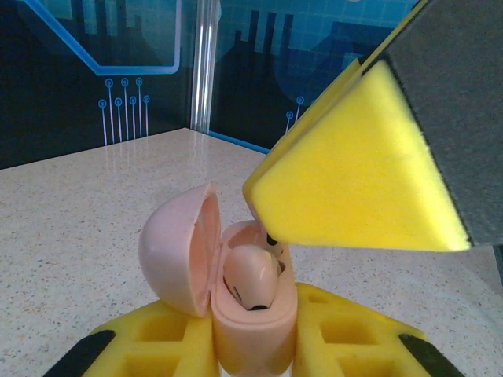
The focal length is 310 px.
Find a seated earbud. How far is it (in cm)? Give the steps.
Position in the image: (252, 270)
Opposite edges: (242, 306), (258, 247)
Size in pixels = √((258 - 242)² + (306 - 247)²) = 61 px
Real size ≈ 1.3 cm
Distance = focal length · real size / size in pixels = 310 · 1.3 / 61 = 6.6 cm
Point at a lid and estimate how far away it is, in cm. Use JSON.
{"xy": [181, 235], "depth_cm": 6.5}
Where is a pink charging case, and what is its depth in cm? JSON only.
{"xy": [182, 251], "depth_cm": 6.2}
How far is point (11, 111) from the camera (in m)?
0.475
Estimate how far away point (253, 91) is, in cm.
75.6
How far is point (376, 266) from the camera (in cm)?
38.9
